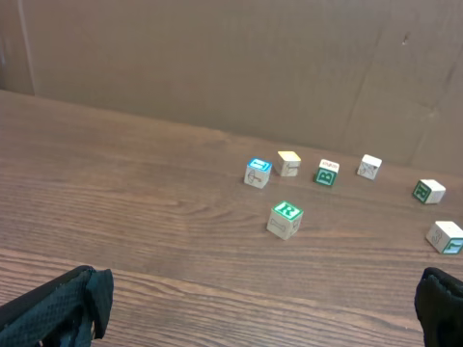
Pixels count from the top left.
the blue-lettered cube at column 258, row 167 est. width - 3.6 centimeters
